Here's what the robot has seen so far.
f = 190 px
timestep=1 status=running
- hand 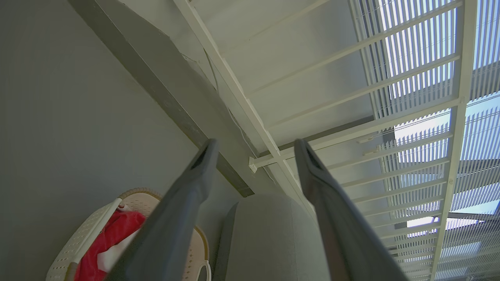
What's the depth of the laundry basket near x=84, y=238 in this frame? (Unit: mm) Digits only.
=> 286
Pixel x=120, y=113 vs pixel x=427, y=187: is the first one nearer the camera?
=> Yes.
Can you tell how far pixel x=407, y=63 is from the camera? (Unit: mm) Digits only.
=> 725
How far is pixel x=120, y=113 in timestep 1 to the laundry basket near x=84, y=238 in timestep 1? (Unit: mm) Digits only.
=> 359
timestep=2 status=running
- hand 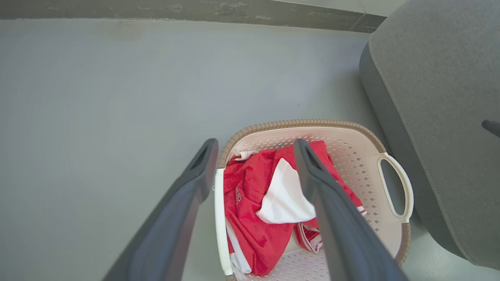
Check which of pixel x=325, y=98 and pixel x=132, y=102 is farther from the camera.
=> pixel x=325, y=98
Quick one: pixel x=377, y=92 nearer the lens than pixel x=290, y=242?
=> No.
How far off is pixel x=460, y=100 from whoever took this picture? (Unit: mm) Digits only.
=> 290
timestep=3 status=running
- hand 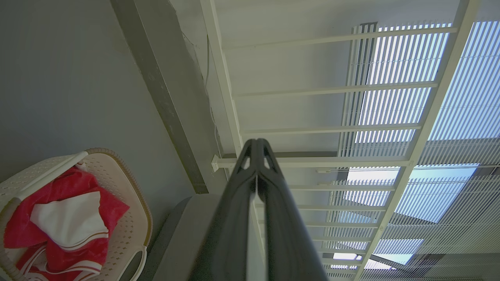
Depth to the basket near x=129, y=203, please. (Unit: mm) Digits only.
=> 441
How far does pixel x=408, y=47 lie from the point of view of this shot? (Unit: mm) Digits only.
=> 732
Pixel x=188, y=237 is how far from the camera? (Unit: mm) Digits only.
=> 592
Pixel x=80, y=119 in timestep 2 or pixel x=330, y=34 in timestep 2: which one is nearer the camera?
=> pixel x=80, y=119 in timestep 2
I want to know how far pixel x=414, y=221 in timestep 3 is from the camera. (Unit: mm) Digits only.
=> 1272
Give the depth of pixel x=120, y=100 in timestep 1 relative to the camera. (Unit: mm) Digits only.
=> 559
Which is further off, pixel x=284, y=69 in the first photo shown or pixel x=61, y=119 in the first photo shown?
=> pixel x=284, y=69 in the first photo shown
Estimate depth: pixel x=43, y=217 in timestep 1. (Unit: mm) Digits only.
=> 327
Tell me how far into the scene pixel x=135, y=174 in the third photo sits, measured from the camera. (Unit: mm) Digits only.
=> 597
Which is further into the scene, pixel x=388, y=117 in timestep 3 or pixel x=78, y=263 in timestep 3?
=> pixel x=388, y=117 in timestep 3
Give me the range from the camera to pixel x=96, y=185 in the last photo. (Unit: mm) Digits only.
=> 398
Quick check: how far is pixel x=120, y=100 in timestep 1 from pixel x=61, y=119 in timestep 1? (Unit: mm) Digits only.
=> 168
